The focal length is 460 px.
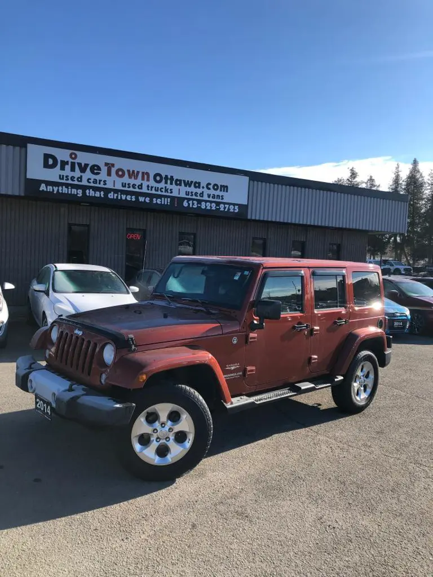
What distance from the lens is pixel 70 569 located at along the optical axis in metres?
2.69

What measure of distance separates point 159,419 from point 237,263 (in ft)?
6.06

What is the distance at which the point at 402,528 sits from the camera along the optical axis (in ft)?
10.8

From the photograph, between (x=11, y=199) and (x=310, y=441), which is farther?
(x=11, y=199)

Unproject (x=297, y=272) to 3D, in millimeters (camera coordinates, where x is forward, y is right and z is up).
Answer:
(5098, 908, 179)

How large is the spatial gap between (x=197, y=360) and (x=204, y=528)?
1251 mm

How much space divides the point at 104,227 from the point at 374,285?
10451mm

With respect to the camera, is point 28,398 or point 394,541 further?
point 28,398

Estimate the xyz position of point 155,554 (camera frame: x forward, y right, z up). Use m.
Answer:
(2.87, -0.38, -1.67)

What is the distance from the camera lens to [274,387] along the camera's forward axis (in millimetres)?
4816

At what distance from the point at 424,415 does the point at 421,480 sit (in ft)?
6.45

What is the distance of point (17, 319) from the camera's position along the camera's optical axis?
11953 mm

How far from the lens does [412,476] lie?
411 centimetres

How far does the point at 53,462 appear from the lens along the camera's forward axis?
4031mm

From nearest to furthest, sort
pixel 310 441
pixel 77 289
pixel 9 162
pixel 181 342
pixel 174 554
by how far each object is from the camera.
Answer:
pixel 174 554
pixel 181 342
pixel 310 441
pixel 77 289
pixel 9 162

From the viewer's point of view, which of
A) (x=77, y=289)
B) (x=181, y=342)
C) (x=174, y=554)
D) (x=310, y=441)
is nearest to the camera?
(x=174, y=554)

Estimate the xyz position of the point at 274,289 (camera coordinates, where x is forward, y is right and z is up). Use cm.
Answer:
(479, 61, -1)

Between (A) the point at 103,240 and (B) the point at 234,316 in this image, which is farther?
(A) the point at 103,240

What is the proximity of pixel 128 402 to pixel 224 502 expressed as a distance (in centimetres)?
107

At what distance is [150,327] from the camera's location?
391cm

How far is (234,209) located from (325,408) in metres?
10.5

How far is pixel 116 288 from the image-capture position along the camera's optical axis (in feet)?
31.6

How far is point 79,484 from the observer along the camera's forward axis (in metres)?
3.68
